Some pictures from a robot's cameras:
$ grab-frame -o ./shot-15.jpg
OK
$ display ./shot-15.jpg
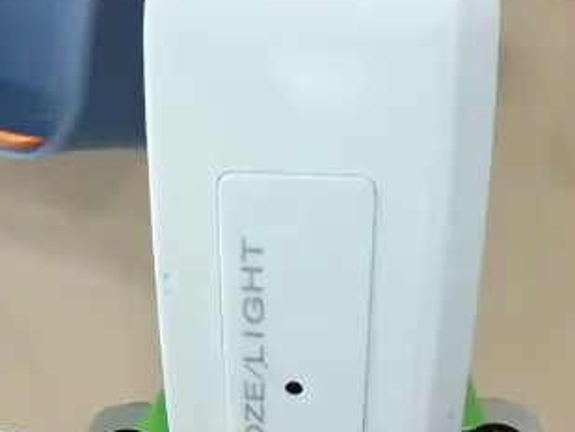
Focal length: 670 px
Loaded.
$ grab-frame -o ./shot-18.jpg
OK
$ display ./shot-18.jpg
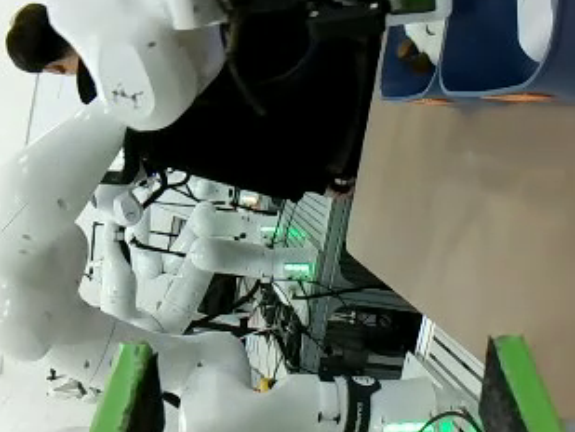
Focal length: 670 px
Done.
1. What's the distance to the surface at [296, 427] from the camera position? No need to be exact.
0.97 meters
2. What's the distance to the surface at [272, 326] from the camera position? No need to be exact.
2.48 meters
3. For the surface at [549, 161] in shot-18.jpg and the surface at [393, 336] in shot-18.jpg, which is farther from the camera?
the surface at [393, 336] in shot-18.jpg
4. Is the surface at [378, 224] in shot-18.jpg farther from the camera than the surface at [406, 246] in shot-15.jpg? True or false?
true
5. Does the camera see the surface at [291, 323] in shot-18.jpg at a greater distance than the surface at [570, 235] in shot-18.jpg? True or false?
true
